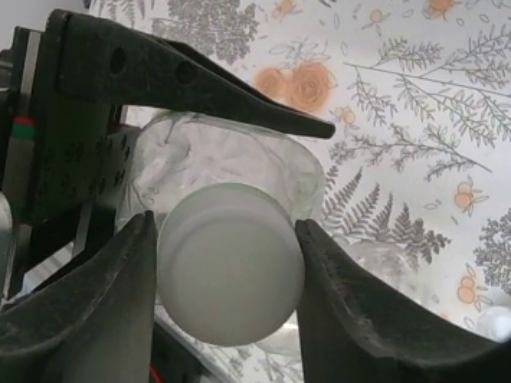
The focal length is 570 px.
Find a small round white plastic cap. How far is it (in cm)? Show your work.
Location: (229, 255)
Opposite edges: (231, 183), (231, 344)
Size in pixels = 344 - 183 = 161 px
Actual size ~ 3.8 cm
Depth = focal length * actual size / size in pixels = 570 * 3.8 / 161 = 13.5 cm
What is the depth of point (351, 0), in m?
0.437
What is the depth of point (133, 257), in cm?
11.1
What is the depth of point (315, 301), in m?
0.103
